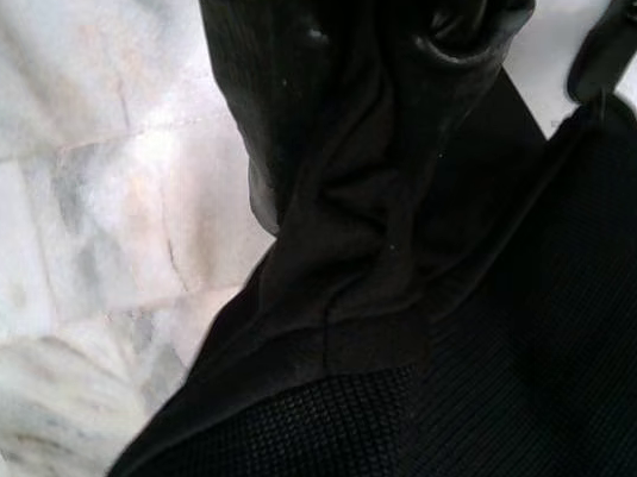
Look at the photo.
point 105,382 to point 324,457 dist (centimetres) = 90
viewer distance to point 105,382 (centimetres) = 84
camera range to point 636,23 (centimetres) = 56
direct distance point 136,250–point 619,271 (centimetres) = 76
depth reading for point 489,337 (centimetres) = 9
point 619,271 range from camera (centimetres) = 9
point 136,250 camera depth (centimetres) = 77
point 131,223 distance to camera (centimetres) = 75
